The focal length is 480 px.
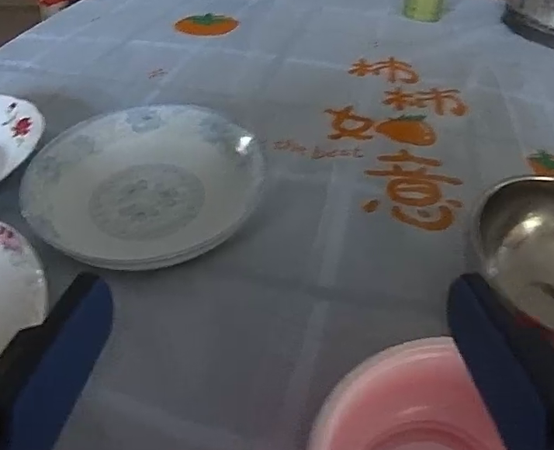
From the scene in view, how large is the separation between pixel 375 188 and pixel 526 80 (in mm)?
318

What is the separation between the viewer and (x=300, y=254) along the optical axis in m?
0.301

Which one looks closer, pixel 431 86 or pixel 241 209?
pixel 241 209

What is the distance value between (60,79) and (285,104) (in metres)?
0.258

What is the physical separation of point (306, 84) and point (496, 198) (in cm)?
26.9

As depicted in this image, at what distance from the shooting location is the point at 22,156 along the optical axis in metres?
0.335

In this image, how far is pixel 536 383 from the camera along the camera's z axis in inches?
2.97

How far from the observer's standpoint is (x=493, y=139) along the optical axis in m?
0.405

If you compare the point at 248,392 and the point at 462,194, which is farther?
the point at 462,194

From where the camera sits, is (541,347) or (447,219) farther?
(447,219)

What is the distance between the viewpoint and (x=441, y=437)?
0.205 m

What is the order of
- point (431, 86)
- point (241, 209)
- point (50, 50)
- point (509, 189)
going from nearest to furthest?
point (509, 189) < point (241, 209) < point (431, 86) < point (50, 50)

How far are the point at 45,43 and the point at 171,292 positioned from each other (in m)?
0.476

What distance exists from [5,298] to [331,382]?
0.636 ft

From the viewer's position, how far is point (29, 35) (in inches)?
23.29

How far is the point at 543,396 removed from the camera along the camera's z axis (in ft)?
0.237

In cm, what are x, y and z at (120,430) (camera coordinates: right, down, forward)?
(-7.5, 10.3, 21.0)

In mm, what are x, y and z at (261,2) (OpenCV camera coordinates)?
(-24, -344, 683)

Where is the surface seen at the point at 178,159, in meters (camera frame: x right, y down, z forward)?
(-0.077, -0.050, 0.362)

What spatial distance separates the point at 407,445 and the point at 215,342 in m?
0.114

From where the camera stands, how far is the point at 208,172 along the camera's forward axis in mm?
351

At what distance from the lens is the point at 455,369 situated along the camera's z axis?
0.192 m

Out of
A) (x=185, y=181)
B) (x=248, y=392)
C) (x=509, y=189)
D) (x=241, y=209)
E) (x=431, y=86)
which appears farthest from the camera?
(x=431, y=86)
